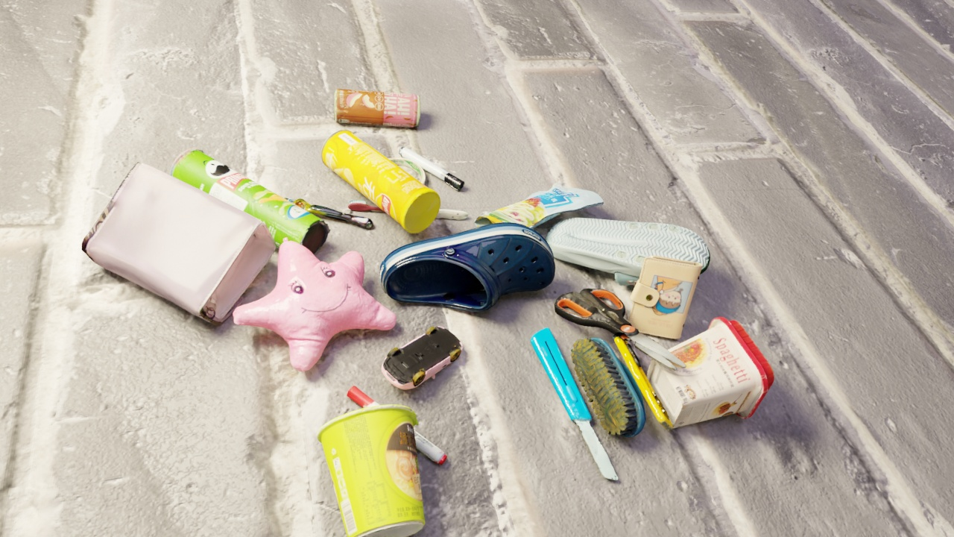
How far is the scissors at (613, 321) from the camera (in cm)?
92.3
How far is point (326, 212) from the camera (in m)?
1.02
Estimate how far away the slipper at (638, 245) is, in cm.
104.0
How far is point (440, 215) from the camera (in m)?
1.06
